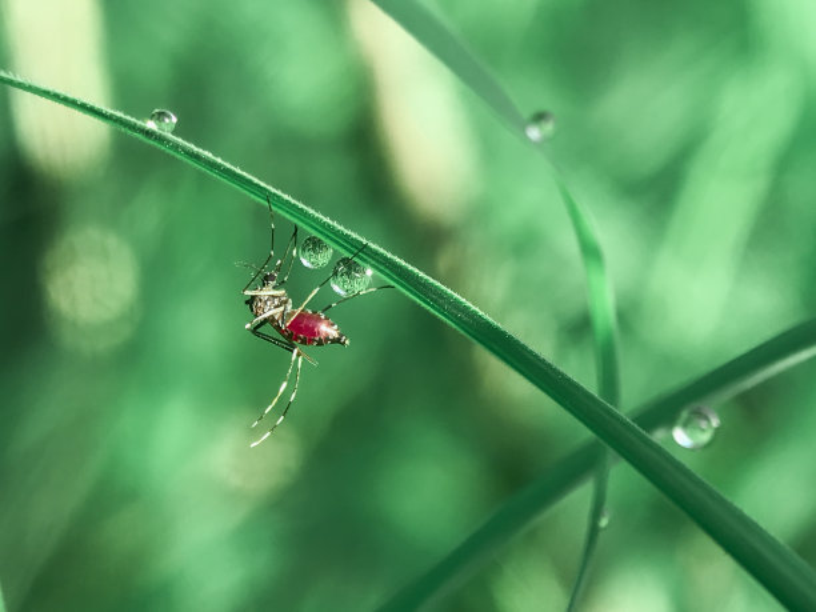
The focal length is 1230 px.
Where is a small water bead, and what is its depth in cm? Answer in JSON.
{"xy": [696, 427], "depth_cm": 4.2}
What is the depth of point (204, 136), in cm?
6.0
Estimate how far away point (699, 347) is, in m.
0.061
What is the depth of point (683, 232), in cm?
6.1
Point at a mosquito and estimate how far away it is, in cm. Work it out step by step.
Position in the image: (290, 318)
Opposite edges: (263, 440), (271, 203)
Size in the image = √((271 − 263)² + (440 − 203)²) = 237 px
Actual size ≈ 1.1 cm
Distance from the camera = focal length × actual size ÷ size in the image = 1230 × 1.1 ÷ 237 = 5.7 cm
